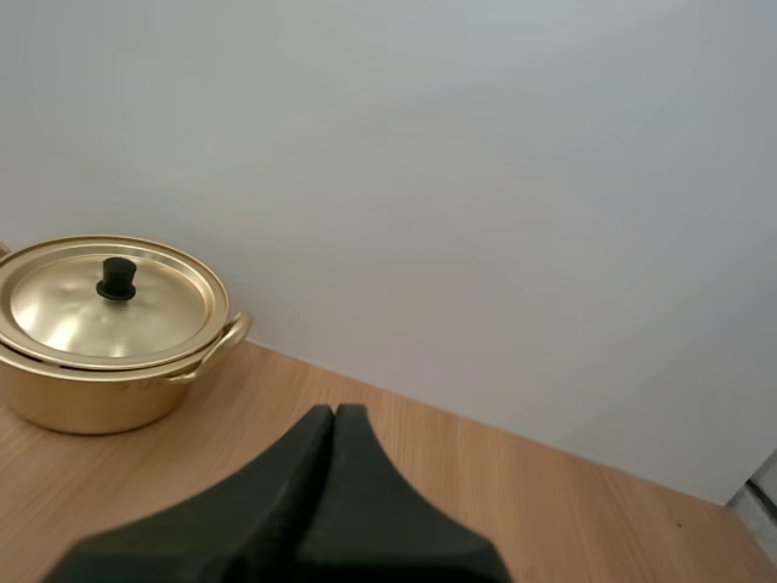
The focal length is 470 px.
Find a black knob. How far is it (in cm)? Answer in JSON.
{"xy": [117, 288], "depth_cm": 35.2}
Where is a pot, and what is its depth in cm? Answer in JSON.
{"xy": [114, 322], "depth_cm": 33.8}
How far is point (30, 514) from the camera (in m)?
0.278
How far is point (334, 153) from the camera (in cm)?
41.2
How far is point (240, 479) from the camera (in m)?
0.074
